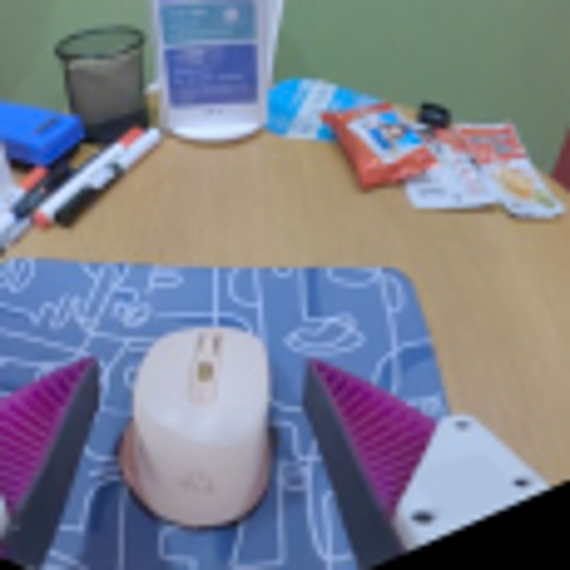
[request] quick q: the spot at pixel (285,493) under 0.12 m from the cam? Reply YES or NO.
[reply] NO.
[request] Is the distance from the camera to the spot at pixel (280,344) greater than the distance to the spot at pixel (81,2)? Reply YES or NO.
[reply] NO.
[request] please estimate depth for the spot at pixel (52,319)
[reply] 0.249 m.
[request] Distance, the spot at pixel (7,7) to the spot at pixel (42,304)?
[reply] Roughly 1.150 m.
[request] Which sits closer to the camera, the spot at pixel (7,7) or the spot at pixel (42,304), in this frame?
[reply] That's the spot at pixel (42,304).
